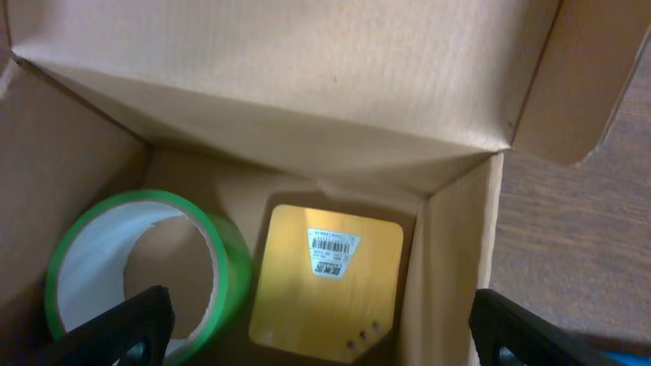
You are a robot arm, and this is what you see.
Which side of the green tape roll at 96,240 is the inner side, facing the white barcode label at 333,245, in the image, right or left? right
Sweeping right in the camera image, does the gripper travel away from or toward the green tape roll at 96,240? away from
